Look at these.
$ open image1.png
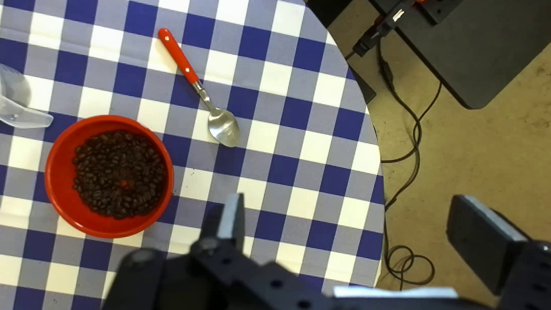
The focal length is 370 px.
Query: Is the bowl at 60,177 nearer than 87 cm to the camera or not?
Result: Yep
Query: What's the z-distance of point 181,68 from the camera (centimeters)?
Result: 53 cm
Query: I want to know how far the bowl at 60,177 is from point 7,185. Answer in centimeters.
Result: 10 cm
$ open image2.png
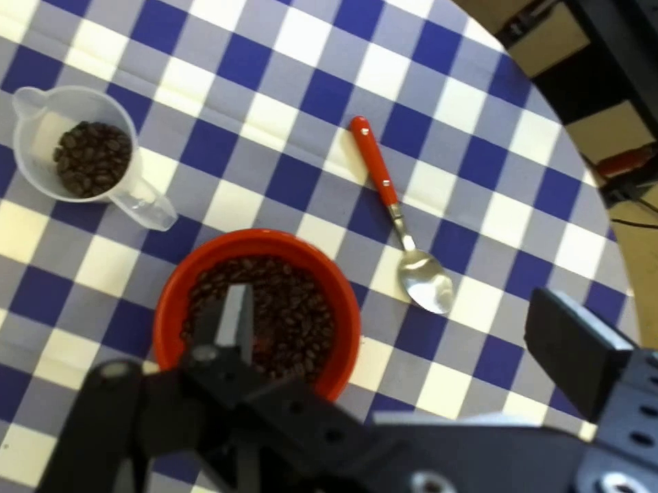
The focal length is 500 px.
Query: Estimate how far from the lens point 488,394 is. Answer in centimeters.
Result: 48 cm
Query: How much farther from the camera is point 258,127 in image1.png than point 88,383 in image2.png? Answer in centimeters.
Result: 45 cm
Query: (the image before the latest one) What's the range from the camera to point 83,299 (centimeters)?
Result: 54 cm
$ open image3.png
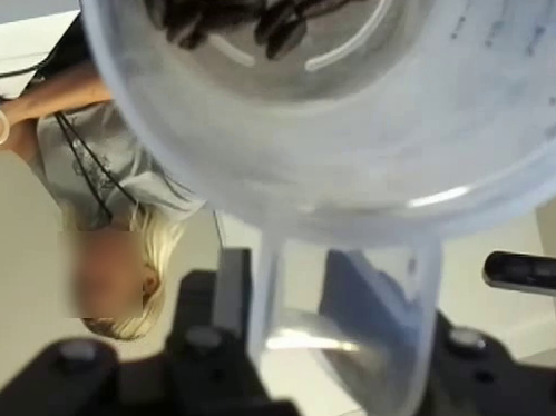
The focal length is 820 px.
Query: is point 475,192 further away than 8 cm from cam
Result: Yep
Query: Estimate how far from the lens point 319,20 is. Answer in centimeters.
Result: 20 cm
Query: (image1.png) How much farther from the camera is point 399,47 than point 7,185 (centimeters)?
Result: 83 cm
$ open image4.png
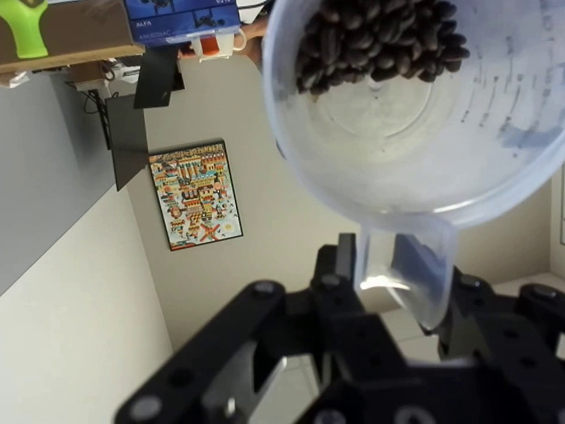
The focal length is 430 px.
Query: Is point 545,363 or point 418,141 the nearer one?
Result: Point 545,363
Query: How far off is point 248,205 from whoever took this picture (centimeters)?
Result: 391 cm
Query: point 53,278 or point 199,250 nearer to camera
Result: Point 53,278
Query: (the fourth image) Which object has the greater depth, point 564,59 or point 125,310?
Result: Point 125,310
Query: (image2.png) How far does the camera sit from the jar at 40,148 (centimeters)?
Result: 37 cm
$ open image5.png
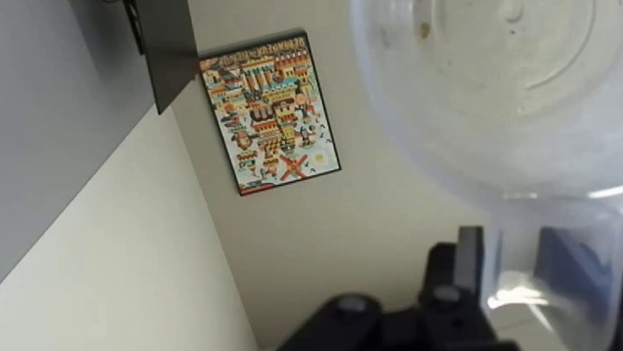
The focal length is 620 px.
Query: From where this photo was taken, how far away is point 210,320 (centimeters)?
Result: 337 cm
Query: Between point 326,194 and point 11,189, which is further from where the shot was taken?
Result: Point 326,194
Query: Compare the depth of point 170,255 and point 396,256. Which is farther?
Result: Point 396,256
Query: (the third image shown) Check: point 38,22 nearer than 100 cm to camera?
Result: Yep
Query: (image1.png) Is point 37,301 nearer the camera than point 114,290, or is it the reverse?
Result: Point 114,290
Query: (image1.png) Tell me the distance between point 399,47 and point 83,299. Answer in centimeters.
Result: 124 cm
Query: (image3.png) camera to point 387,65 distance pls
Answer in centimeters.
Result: 21 cm
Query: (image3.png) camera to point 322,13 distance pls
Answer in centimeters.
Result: 20 cm
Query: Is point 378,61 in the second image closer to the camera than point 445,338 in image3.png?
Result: Nope
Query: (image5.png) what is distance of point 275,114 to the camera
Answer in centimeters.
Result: 389 cm
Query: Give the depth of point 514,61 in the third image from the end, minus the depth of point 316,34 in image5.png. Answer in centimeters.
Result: -355 cm
